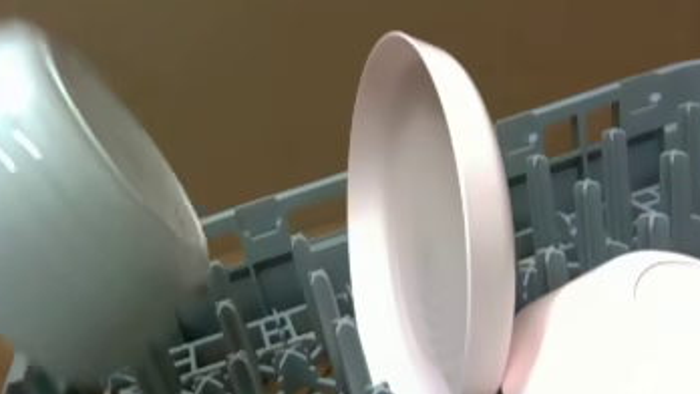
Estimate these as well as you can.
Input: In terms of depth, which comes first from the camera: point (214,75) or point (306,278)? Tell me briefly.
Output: Between point (214,75) and point (306,278), the one closer to the camera is point (306,278).
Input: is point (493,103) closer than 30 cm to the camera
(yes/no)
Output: No
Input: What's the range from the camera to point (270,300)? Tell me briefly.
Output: The estimated depth of point (270,300) from the camera is 45.2 cm.
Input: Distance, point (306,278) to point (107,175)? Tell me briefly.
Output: The Euclidean distance from point (306,278) to point (107,175) measures 30.1 cm.
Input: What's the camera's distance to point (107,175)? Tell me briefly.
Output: From the lens, point (107,175) is about 15.3 cm away.
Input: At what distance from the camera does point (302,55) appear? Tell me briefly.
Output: Point (302,55) appears at a camera distance of 57.2 cm.
